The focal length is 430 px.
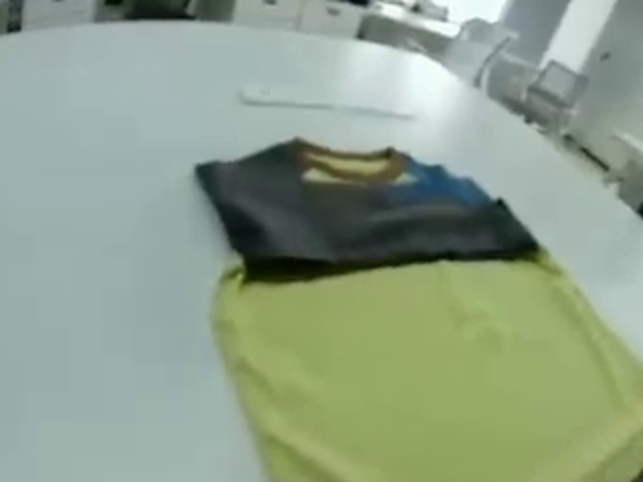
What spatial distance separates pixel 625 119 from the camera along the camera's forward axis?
3.922 metres

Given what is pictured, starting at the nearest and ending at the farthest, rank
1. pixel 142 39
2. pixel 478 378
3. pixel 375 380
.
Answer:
1. pixel 375 380
2. pixel 478 378
3. pixel 142 39

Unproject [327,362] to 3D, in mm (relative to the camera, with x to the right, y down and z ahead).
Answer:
(3, 70, 244)

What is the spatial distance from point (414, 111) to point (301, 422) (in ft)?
2.025

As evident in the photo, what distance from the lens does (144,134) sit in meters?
0.425

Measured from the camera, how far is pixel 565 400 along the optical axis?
0.264m

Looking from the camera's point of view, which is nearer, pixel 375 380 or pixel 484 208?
pixel 375 380

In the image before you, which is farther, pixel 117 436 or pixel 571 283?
pixel 571 283

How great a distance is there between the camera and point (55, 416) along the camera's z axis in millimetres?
176

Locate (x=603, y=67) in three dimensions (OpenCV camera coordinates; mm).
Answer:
(3250, -2285, 4064)

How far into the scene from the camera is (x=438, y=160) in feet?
1.827

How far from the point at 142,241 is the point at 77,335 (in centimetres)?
9.3

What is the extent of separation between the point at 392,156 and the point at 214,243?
274 mm

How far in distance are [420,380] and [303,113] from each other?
415mm

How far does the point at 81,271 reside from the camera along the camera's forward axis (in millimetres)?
258

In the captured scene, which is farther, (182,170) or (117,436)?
(182,170)

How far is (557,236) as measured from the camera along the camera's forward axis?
1.574 ft

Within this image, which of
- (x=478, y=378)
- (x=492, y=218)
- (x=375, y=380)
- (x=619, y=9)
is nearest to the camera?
(x=375, y=380)

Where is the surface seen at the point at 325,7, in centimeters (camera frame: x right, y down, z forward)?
(-2.0, -141.4, 230.5)

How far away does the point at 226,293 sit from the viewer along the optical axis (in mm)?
262

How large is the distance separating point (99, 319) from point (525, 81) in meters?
3.929

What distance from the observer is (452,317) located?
0.302 meters

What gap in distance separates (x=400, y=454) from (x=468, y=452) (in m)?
0.044
